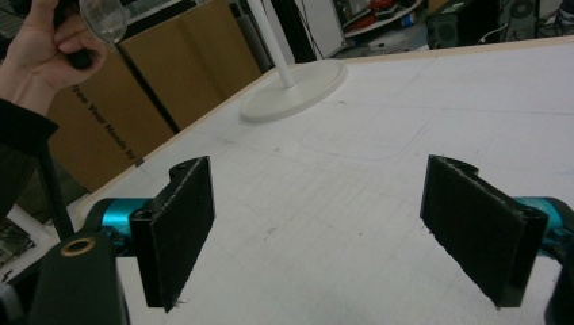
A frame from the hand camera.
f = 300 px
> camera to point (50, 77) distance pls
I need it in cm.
Depth: 37.7 cm.
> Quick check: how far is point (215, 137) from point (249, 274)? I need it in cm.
Just about 32.9 cm.
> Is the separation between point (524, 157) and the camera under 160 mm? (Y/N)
N
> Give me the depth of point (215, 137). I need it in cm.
I'd estimate 52.2 cm.
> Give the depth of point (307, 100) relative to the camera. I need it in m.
It's roughly 0.456 m from the lens.
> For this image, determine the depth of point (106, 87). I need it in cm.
Close to 166.9 cm.
